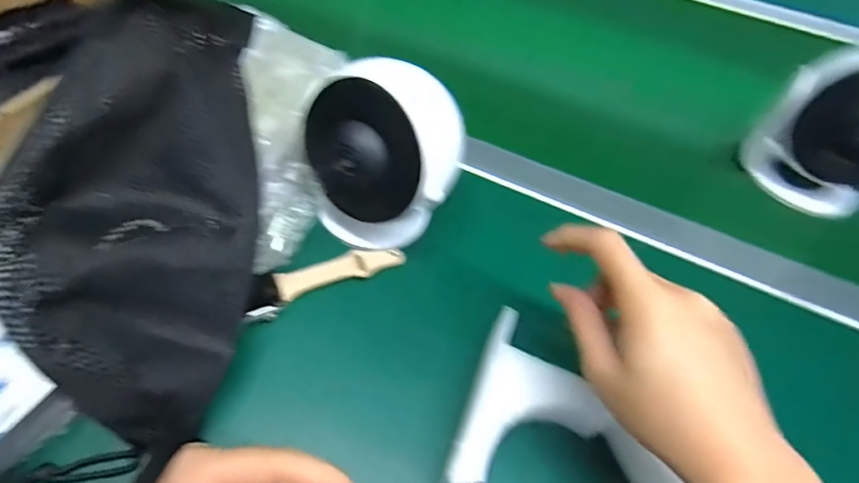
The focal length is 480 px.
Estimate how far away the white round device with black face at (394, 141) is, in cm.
32.6
